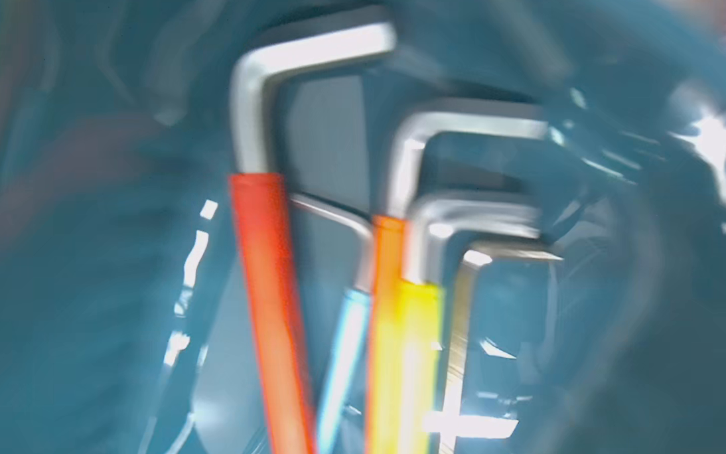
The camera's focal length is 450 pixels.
In this photo, of point [588, 248] and point [208, 144], the one closer to the camera is point [588, 248].
From the viewpoint of this photo, point [359, 331] is 149 mm away.
From the viewpoint of this photo, point [263, 449] is 169 mm away.
The camera is separated from point [535, 328] by 134 mm.
Point [159, 124] appears at a camera distance of 132 mm.
